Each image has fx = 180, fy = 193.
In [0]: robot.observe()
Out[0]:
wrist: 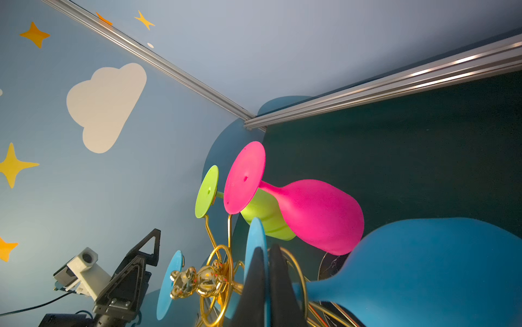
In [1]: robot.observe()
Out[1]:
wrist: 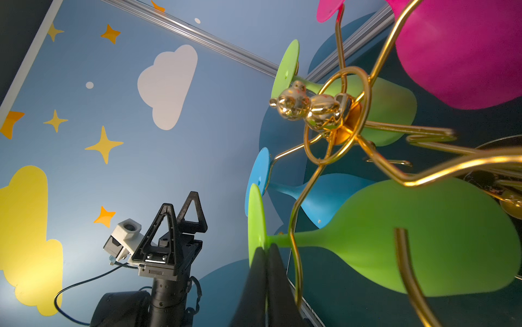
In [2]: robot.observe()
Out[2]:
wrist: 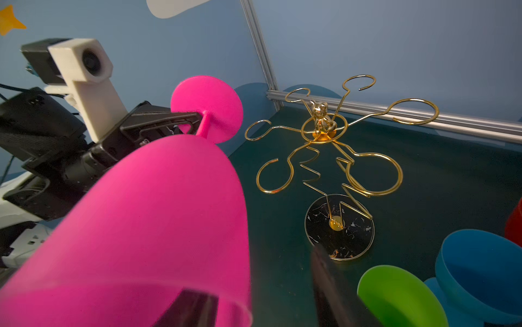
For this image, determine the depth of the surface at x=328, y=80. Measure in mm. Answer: Approximately 698 millimetres.
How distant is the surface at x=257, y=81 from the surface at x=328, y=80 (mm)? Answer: Estimated: 342 millimetres.
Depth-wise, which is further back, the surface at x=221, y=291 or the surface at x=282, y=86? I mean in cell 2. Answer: The surface at x=282, y=86 is the farther one.
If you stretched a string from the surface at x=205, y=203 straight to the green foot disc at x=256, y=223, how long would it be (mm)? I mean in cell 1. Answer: About 615 millimetres.
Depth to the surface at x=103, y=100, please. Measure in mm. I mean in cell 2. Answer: Depth: 182 millimetres.
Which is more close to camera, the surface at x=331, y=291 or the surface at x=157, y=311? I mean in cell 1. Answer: The surface at x=157, y=311, by the look of it.
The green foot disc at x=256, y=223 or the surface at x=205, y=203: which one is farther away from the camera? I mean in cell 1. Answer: The surface at x=205, y=203 is the farther one.
